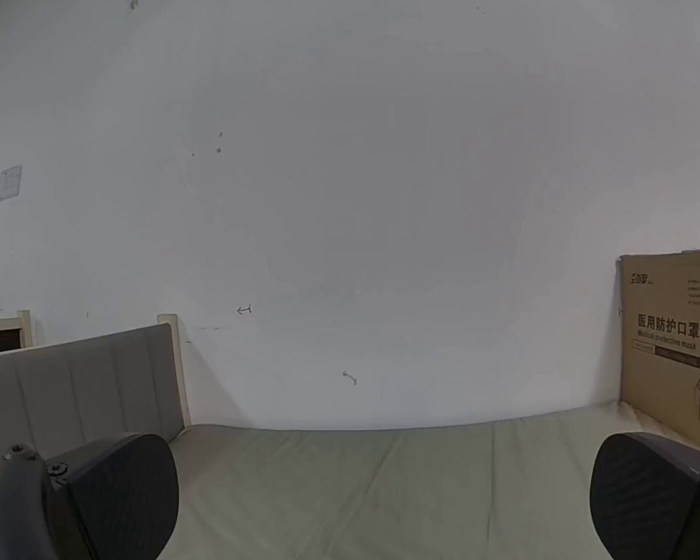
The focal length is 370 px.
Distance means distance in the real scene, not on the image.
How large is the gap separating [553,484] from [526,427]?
33.6 cm

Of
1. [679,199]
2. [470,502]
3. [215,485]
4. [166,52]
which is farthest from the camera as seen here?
[166,52]

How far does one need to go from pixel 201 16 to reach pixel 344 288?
1256mm

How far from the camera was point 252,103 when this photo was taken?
1.175 metres

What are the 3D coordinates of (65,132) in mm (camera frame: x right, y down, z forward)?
(-1313, -633, 1287)

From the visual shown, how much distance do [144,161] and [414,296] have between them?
109.8cm

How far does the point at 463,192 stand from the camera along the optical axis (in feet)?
3.598

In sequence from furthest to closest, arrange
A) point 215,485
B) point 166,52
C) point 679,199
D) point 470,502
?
point 166,52
point 679,199
point 215,485
point 470,502

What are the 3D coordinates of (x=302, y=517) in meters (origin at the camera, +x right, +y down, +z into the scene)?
(-0.105, 0.483, 0.659)

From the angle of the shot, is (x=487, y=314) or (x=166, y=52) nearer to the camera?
(x=487, y=314)

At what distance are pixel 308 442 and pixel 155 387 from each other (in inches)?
19.41

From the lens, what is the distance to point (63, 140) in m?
1.287

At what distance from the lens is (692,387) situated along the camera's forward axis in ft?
2.159

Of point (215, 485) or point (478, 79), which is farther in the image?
point (478, 79)

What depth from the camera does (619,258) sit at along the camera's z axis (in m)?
1.034

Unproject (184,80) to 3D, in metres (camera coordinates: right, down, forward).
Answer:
(-0.656, -0.750, 1.209)

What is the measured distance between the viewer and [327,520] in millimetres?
648

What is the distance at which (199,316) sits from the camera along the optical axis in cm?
120.7

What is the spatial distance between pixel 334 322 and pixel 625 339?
3.191 feet

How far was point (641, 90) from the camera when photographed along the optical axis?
0.994 metres

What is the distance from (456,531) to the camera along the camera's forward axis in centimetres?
56.9

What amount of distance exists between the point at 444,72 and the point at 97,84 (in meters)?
1.478

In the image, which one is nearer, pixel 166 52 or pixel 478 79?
pixel 478 79
